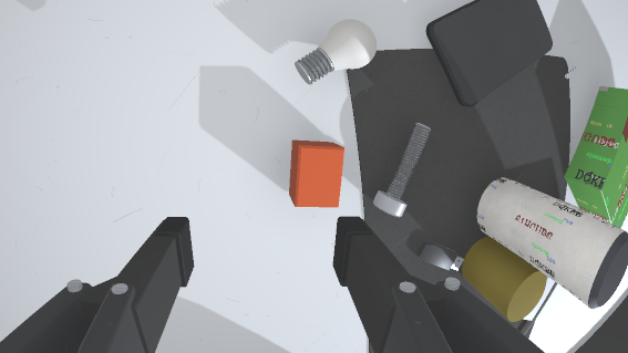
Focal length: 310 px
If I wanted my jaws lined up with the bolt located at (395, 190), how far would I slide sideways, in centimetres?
Roughly 8.9cm to the right.
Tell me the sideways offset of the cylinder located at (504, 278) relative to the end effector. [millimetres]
My estimate is 186mm to the right.
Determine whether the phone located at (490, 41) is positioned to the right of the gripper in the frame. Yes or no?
yes
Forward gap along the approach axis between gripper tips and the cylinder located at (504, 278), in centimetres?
Something like 3.7cm.
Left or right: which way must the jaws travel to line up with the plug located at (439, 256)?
Right, that's it.
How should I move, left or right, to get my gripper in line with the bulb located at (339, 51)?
Pretty sure it's right.
